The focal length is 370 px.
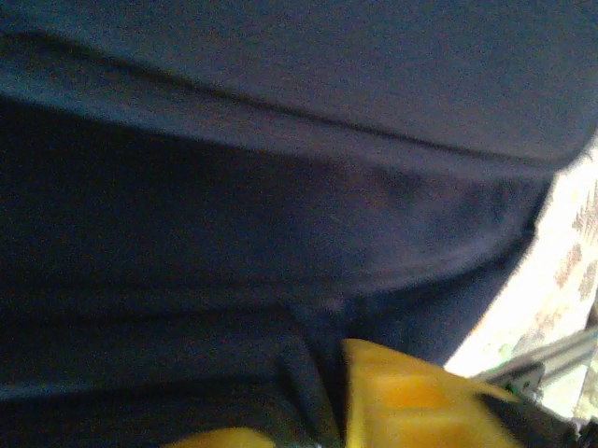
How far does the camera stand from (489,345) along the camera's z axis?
0.34 m

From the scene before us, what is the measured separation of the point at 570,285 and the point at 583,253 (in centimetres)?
4.1

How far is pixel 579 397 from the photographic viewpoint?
21.93 inches

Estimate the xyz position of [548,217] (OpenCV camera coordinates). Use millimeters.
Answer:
(241, -7, 352)

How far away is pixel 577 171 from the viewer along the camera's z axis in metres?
0.37

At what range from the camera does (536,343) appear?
1.350 feet

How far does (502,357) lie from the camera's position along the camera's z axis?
14.35 inches

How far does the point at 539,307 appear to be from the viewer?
0.39 m

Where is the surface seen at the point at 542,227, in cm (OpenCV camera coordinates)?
(23.2, 0.3, 34.9)

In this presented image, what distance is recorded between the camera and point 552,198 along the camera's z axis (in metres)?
0.35

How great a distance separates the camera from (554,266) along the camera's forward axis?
38.8 cm

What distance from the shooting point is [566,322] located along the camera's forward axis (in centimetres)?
45.4

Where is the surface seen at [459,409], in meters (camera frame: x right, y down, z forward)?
(0.026, 0.030, 0.059)

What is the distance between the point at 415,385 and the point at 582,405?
2.234ft
